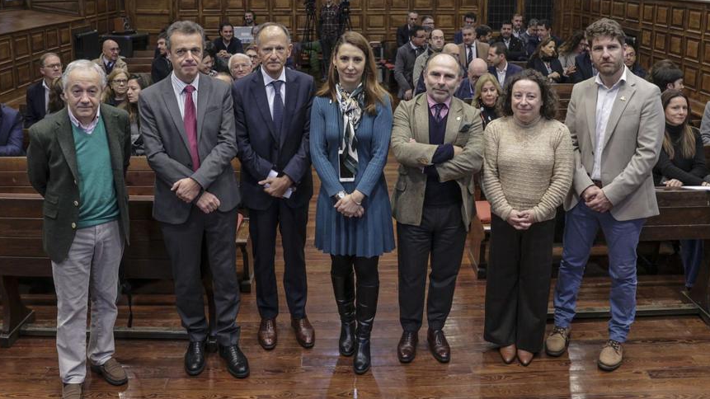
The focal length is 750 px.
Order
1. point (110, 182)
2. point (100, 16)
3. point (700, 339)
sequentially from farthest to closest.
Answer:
point (100, 16) > point (700, 339) > point (110, 182)

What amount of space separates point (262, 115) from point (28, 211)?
1192 mm

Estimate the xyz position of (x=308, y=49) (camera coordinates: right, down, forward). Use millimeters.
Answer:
(-749, -2428, 12231)

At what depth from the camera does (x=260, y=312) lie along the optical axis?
3650 millimetres

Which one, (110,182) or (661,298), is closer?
(110,182)

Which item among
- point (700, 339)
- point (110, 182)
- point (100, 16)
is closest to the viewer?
point (110, 182)

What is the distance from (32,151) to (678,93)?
3160 mm

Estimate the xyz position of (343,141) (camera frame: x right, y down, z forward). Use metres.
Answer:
(-0.05, -0.24, 3.16)

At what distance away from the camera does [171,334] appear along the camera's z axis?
368 cm

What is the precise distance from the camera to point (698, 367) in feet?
11.2

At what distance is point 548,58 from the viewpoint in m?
7.98

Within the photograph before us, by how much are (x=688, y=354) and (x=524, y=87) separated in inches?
60.0

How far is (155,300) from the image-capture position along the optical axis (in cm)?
414

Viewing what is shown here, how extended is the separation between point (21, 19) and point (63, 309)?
27.2 feet

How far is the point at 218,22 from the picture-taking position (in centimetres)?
1352

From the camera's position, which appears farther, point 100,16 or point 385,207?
point 100,16

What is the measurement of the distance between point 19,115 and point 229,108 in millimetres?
2335

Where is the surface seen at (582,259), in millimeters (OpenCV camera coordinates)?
(1042, 274, 3448)

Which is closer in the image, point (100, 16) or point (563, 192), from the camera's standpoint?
point (563, 192)

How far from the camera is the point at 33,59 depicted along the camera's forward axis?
372 inches

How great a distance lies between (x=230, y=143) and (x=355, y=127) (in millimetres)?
528

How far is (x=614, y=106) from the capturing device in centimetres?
319

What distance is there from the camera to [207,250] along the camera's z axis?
11.0ft
